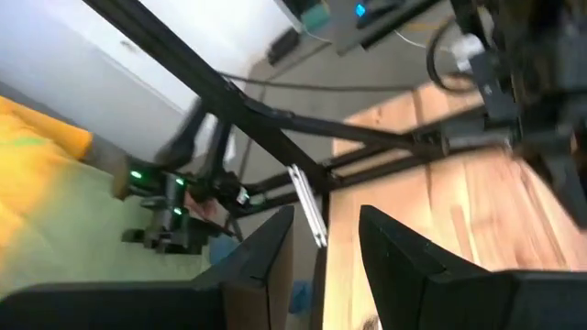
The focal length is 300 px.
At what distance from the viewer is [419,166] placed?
0.51m

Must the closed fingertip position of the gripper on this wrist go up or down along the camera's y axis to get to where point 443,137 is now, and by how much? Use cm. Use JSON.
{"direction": "up", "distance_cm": 4.4}

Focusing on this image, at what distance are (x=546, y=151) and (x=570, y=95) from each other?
1.85 inches

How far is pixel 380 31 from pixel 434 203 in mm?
454

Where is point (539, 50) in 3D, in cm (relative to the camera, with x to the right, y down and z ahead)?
(19.9, -9.5, 24.3)

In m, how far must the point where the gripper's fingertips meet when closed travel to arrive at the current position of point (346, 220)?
0.45

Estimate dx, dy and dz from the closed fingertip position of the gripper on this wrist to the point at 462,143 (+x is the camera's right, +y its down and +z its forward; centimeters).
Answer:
(14.0, -3.9, 16.4)

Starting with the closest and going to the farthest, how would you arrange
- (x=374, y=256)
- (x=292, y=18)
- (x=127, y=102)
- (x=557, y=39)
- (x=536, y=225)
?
1. (x=374, y=256)
2. (x=557, y=39)
3. (x=536, y=225)
4. (x=127, y=102)
5. (x=292, y=18)

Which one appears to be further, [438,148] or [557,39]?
[438,148]

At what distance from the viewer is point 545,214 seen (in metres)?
0.36

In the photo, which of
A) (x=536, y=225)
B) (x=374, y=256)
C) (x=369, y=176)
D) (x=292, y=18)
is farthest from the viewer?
(x=292, y=18)

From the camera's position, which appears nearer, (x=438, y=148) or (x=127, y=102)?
(x=438, y=148)

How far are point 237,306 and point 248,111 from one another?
42.5 cm

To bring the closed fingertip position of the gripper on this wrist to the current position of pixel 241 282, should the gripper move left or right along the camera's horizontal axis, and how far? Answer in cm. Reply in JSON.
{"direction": "left", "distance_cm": 2.1}

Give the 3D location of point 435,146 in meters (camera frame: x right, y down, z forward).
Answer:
(0.213, -0.031, 0.464)

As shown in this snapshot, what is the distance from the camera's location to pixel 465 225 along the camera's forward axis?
1.341 feet

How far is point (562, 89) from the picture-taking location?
0.23 metres

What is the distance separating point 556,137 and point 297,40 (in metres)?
3.28

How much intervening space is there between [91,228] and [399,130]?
2.001 feet

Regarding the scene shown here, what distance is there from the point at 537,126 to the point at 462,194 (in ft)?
0.67

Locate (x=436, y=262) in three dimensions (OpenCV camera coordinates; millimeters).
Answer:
(29, 21, 63)

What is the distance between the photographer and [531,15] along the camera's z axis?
0.818 feet

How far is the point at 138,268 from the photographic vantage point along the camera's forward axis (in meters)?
0.57

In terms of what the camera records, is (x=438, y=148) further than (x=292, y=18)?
No

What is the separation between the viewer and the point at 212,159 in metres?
0.69

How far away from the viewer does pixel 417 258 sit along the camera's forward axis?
65mm

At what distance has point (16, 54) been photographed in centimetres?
227.3
